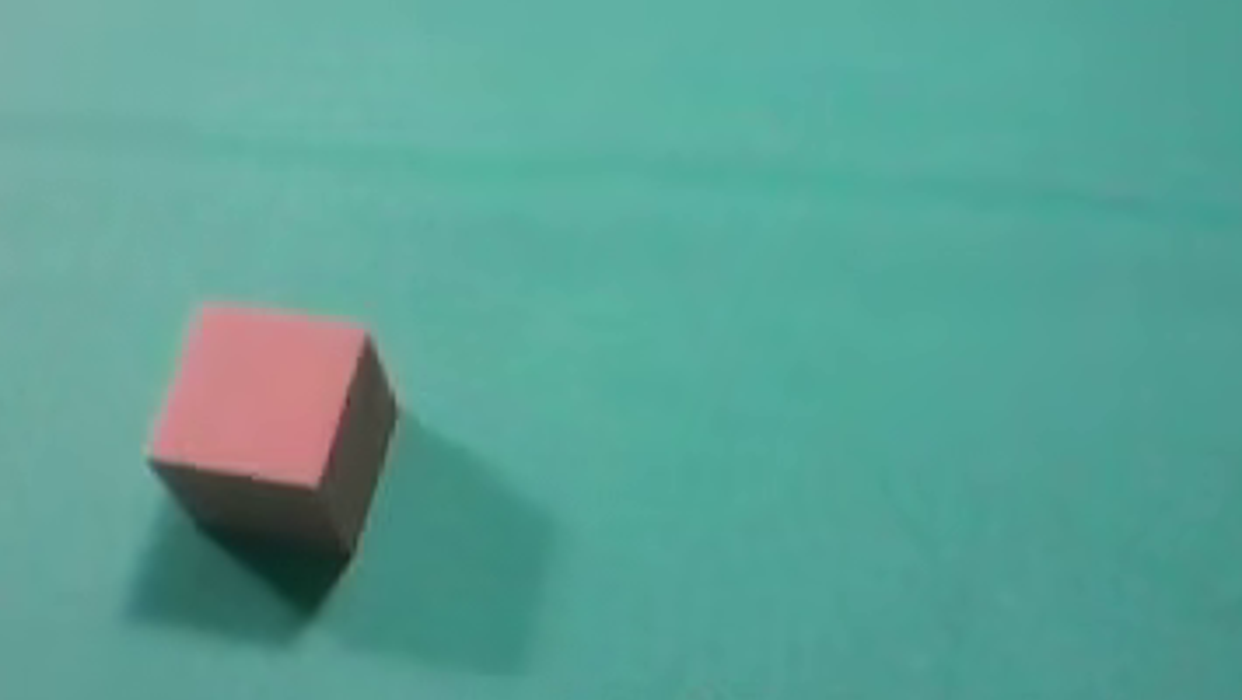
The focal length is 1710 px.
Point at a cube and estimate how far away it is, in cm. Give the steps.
Pixel: (274, 428)
Edges: (242, 532), (310, 315)
Apparent span = sqrt((310 - 242)**2 + (532 - 315)**2) = 227 px
Actual span ~ 4.0 cm
Distance from the camera = focal length * actual span / apparent span = 1710 * 4.0 / 227 = 30.1 cm
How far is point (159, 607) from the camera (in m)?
0.301
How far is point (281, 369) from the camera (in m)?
0.288
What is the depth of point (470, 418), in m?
0.314
